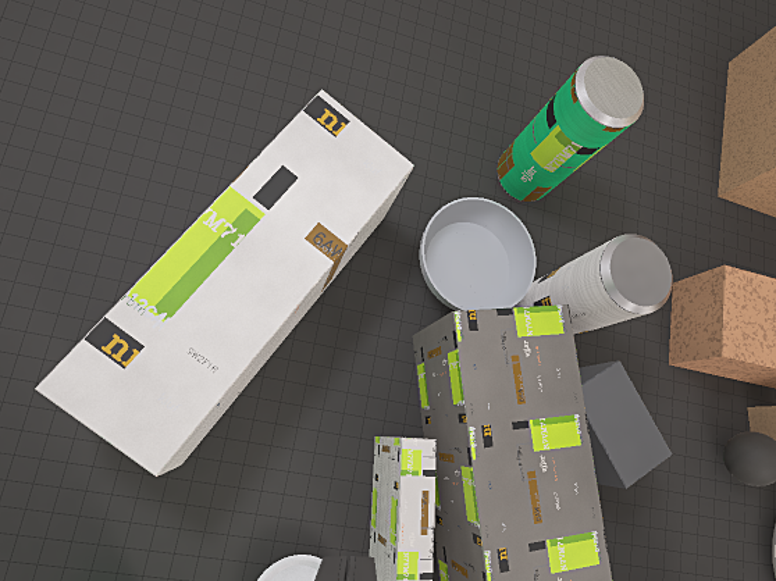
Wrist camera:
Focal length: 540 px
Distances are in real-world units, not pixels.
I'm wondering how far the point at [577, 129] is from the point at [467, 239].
0.12 meters
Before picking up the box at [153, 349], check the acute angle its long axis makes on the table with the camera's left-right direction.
54°
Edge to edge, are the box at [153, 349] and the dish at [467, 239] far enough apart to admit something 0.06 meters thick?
No
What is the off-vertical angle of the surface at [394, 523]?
2°
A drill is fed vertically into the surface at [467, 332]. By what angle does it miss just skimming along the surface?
90°
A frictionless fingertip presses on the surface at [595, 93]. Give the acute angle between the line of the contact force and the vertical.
1°
